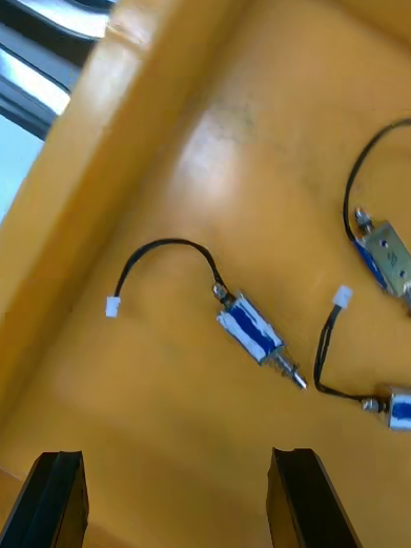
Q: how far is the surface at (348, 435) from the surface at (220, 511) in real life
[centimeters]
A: I'd say 7.3 cm.
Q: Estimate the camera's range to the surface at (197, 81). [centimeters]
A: The camera is 17.5 cm from the surface at (197, 81).
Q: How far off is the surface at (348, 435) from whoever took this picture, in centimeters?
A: Looks like 19.9 cm.
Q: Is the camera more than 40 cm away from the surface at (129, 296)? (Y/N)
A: N
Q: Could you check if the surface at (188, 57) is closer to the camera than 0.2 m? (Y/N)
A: Y
